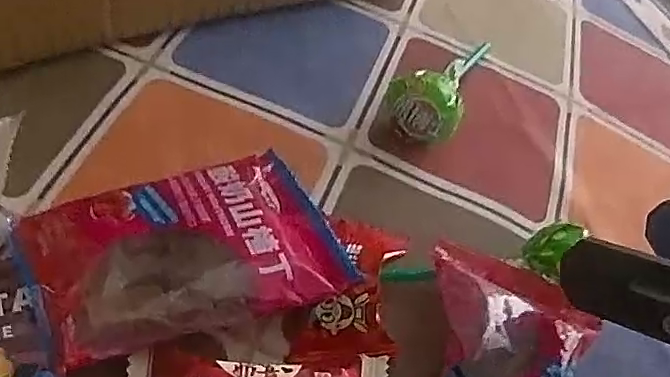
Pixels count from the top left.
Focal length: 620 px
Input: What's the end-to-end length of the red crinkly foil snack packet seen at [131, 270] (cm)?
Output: Around 7.7 cm, longest side.
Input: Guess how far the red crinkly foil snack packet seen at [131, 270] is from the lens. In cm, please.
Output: The red crinkly foil snack packet seen at [131, 270] sits about 14.8 cm away.
